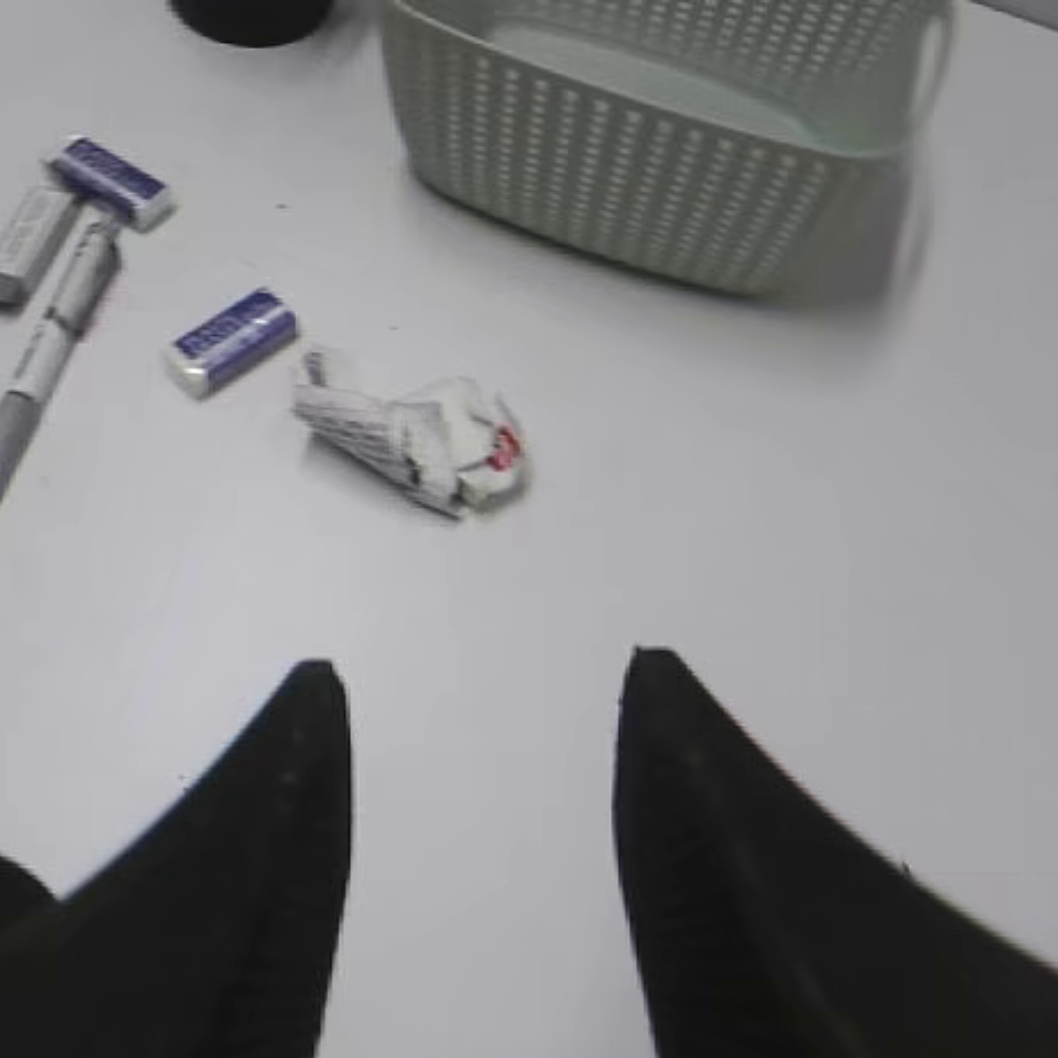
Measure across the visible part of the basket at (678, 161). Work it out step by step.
Actual size ≈ 19.0 cm
Opposite edges: (408, 153), (912, 153)
Size in pixels = 912 − 408 = 504 px
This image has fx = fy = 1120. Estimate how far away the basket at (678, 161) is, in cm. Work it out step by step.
Distance = focal length × actual size ÷ size in pixels = 1120 × 19.0 ÷ 504 = 42.2 cm
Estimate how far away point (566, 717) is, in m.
0.367
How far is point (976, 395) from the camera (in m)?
0.456
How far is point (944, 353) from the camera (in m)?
0.465
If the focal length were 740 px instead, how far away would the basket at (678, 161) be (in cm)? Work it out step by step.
Distance = focal length × actual size ÷ size in pixels = 740 × 19.0 ÷ 504 = 27.9 cm
